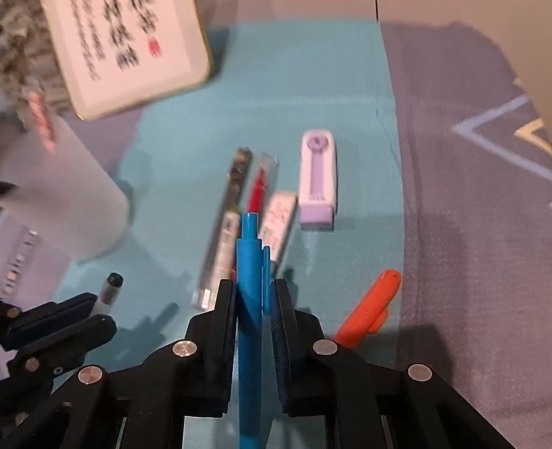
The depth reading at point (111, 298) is 13.6 cm.
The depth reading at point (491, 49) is 26.8 cm.
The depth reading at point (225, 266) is 18.6 cm.
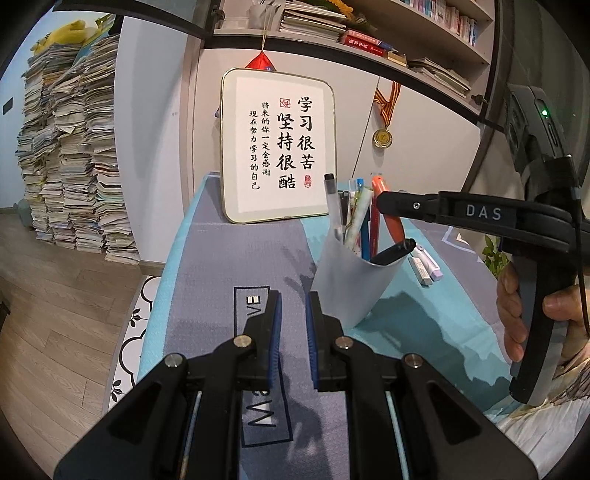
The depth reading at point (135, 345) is 56.6 cm.
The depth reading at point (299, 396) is 15.3 cm.
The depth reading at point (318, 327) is 8.6 cm.
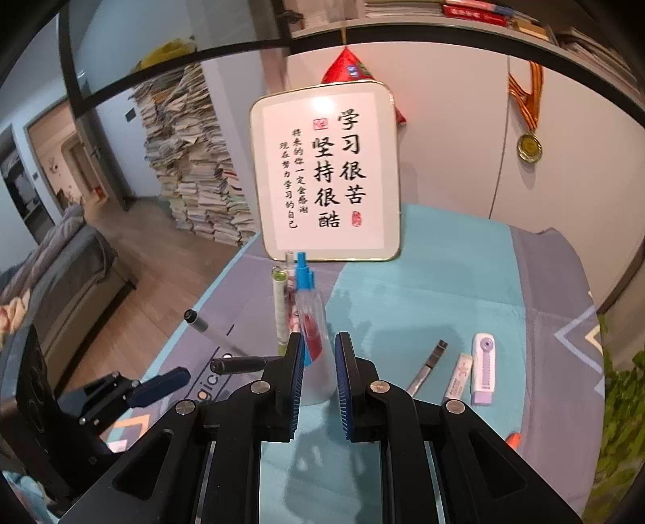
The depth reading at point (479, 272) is 28.5 cm.
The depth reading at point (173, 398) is 23.0 cm.
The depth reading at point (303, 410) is 21.4 cm.
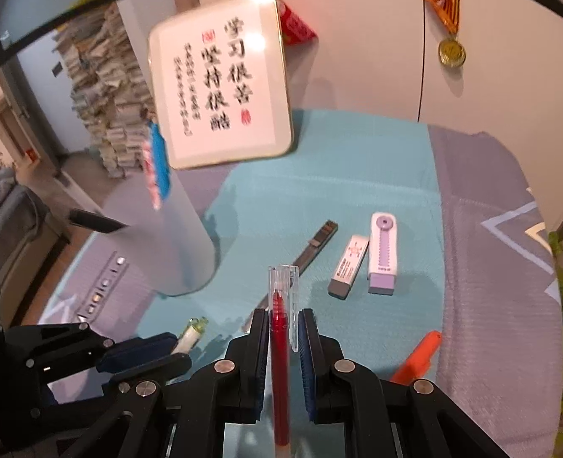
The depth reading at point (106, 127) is 110.9 cm.
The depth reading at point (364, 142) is 32.7 cm.
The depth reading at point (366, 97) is 52.6 cm.
